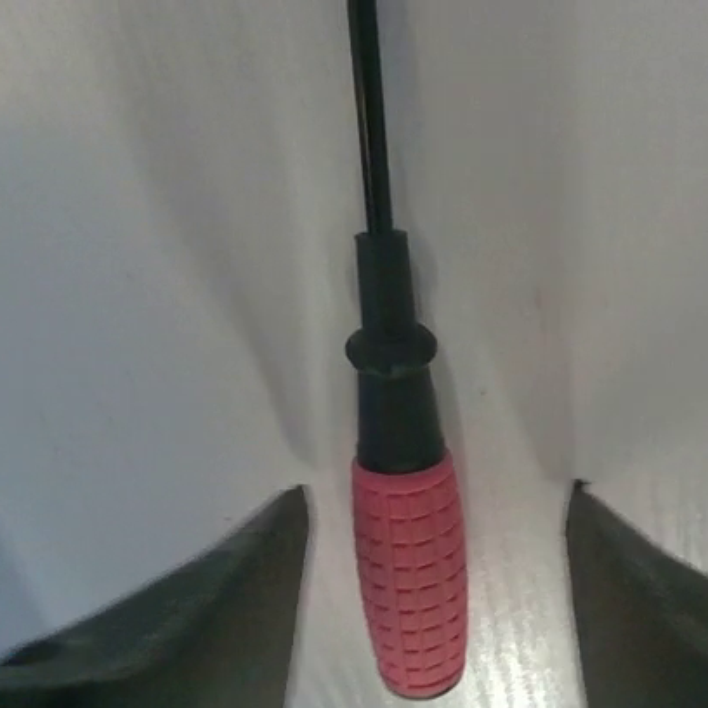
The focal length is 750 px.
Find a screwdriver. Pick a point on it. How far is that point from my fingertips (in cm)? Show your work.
Where the fingertips would meet: pixel (437, 501), depth ≈ 14.9 cm
Screwdriver: pixel (406, 575), depth ≈ 14.6 cm
Ahead = object depth - fingertip depth = 14.6 - 14.9 = -0.3 cm
Right of the fingertips ≈ -0.6 cm
Down from the fingertips ≈ 1.4 cm
Total distance = √(ahead² + right² + down²) = √((-0.3)² + (-0.6)² + 1.4²) = 1.6 cm
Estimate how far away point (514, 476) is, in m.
0.16
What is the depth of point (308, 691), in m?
0.19
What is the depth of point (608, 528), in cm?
11.8
